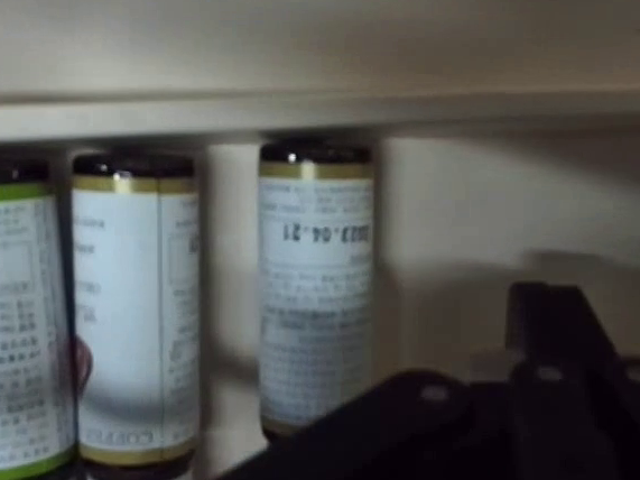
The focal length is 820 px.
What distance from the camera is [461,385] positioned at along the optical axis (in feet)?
0.399

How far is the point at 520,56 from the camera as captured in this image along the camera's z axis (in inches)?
7.29

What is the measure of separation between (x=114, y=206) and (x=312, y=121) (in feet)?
0.133

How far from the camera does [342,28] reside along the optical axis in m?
0.180

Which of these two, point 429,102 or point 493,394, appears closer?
point 493,394

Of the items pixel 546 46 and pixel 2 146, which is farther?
pixel 546 46

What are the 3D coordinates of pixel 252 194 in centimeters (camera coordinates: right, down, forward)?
(-1.4, -1.0, 18.2)

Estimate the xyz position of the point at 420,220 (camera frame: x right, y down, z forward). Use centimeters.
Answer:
(2.3, -0.4, 18.7)

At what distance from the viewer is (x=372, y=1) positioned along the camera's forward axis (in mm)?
179

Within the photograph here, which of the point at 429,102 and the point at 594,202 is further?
the point at 594,202

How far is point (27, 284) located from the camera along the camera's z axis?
15.5 cm

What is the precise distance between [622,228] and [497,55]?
0.171 feet

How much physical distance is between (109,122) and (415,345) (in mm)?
85

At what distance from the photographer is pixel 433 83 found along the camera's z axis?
18.4 cm

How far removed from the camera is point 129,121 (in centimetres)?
15.4

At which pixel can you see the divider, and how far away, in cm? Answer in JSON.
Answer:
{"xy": [376, 110], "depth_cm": 16.4}

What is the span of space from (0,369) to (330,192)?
69mm

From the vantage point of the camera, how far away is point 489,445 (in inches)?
4.72
